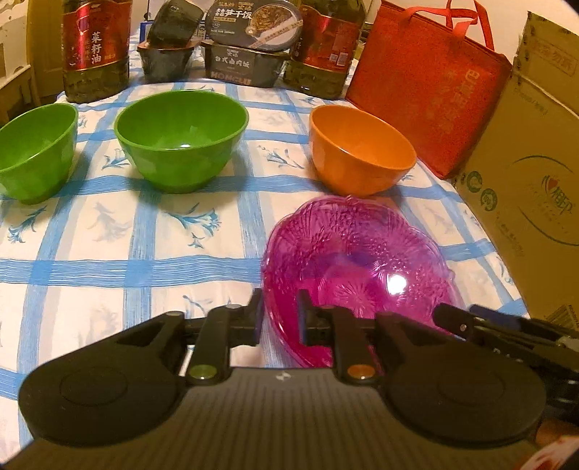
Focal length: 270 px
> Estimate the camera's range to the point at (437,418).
Roughly 3.9 centimetres.
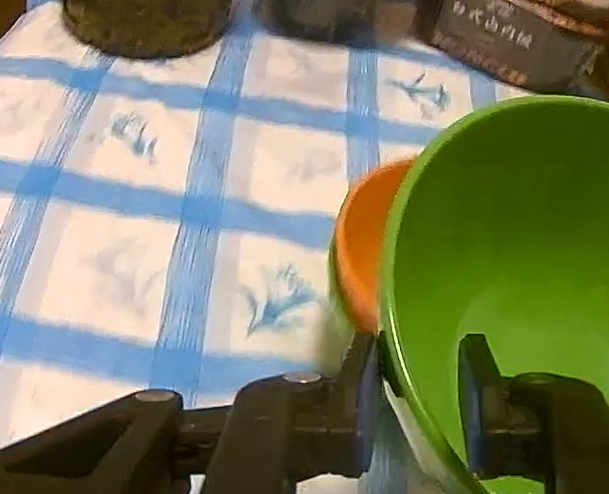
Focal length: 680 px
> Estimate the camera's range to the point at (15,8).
Roughly 136.8 centimetres.
